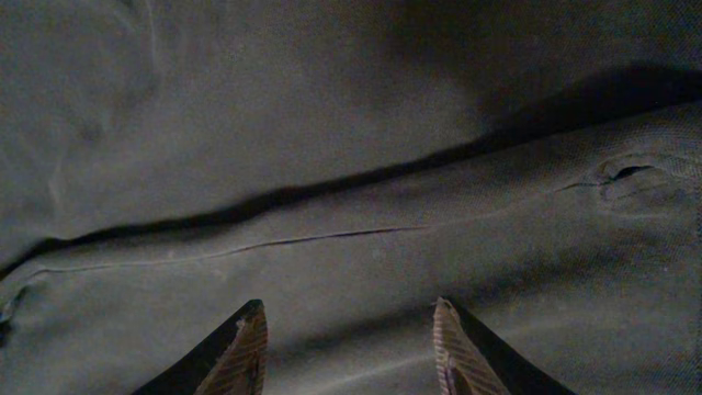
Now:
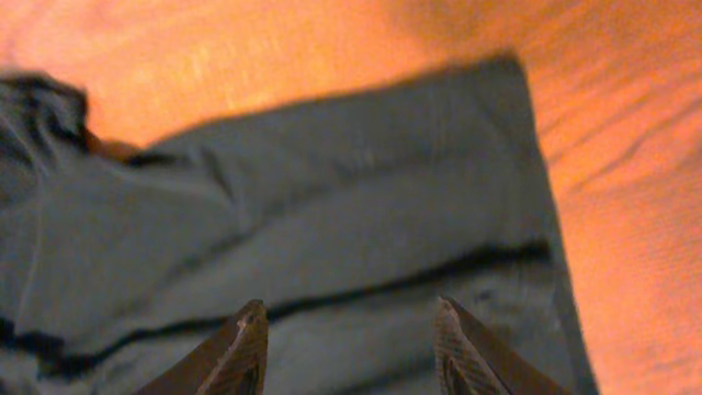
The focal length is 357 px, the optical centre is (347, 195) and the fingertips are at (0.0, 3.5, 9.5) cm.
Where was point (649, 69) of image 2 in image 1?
out of view
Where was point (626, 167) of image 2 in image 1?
out of view
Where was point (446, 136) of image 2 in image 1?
out of view
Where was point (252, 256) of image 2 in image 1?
[179, 120]
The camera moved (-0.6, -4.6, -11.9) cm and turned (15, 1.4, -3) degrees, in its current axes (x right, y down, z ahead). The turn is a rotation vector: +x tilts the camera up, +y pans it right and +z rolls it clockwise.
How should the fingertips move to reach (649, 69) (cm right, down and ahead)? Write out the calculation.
Same point in image 1: out of view, so can't triangulate
Depth ≈ 22.1 cm
Right of the camera ≈ 18.9 cm
Down from the camera ≈ -7.9 cm
Offset = (right, down, depth) − fingertips = (18.9, -7.9, 22.1) − (0.0, 3.5, 9.5) = (18.9, -11.4, 12.6) cm
Between the fingers? no
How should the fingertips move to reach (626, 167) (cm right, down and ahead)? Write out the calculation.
Same point in image 1: out of view, so can't triangulate
Depth ≈ 22.9 cm
Right of the camera ≈ 18.1 cm
Down from the camera ≈ -1.9 cm
Offset = (right, down, depth) − fingertips = (18.1, -1.9, 22.9) − (0.0, 3.5, 9.5) = (18.1, -5.4, 13.4) cm
Between the fingers? no
